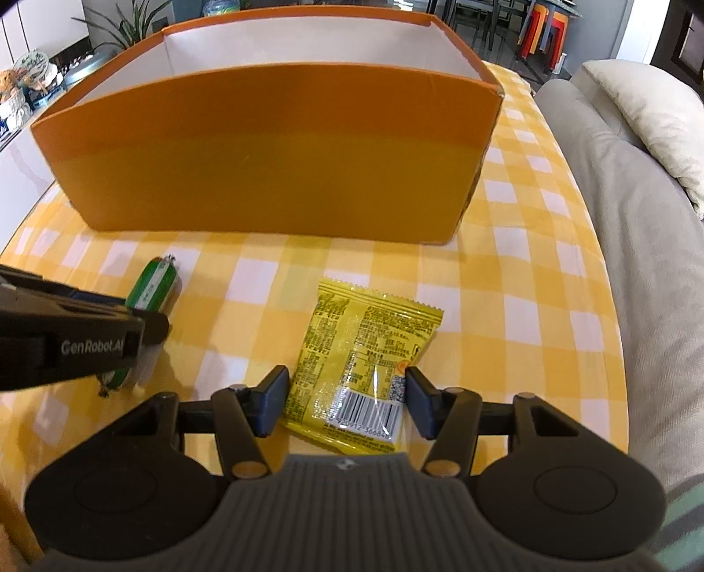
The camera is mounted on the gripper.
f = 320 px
more distant of the spot at (491, 281) / the spot at (193, 427)	the spot at (491, 281)
farther target (the spot at (320, 144), the spot at (520, 430))	the spot at (320, 144)
measured depth of the spot at (399, 344)	0.14 meters
lens-to-spot at (315, 291) distance	0.19 meters
the spot at (415, 323) to the spot at (491, 281) straight line	0.08 meters
depth at the spot at (415, 323)	0.15 meters
